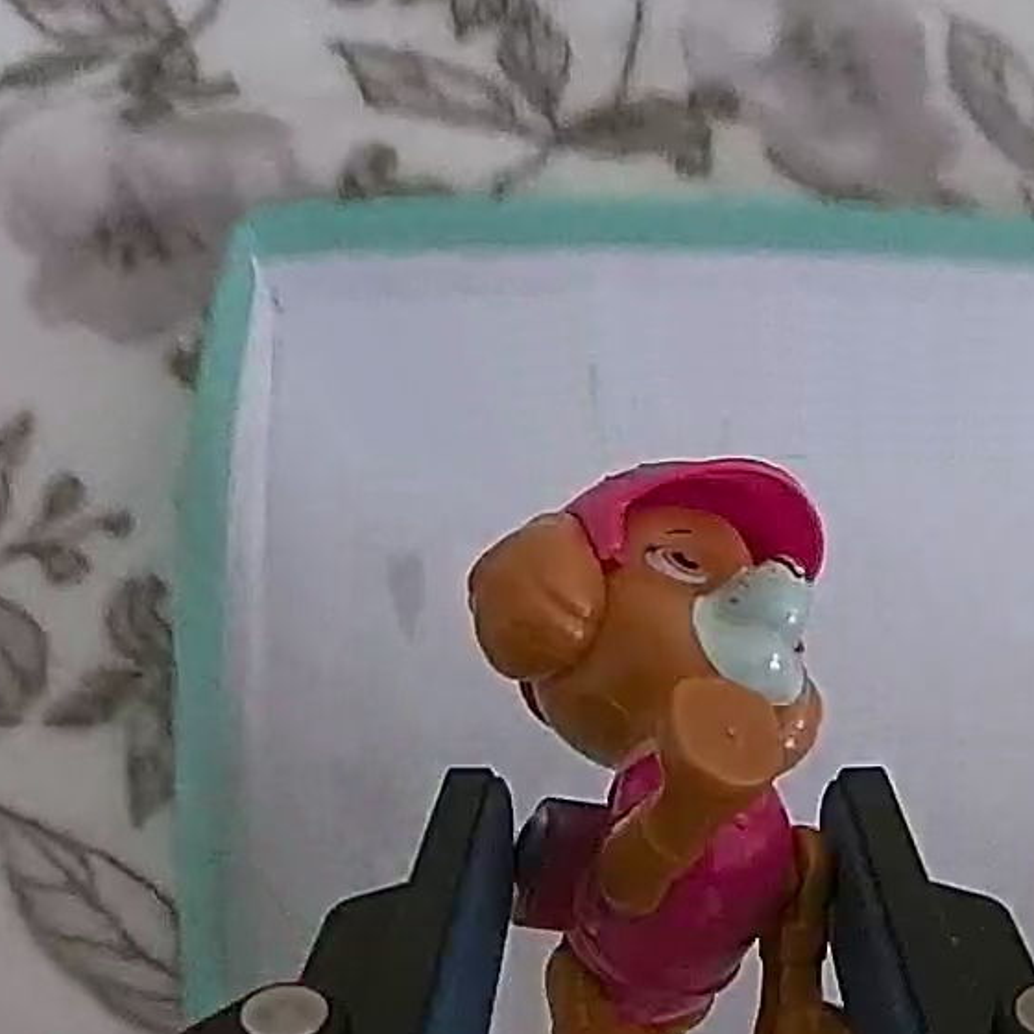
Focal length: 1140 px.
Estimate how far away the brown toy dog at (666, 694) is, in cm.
12.1
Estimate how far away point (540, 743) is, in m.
0.199
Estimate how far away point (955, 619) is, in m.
0.218
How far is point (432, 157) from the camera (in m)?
0.229
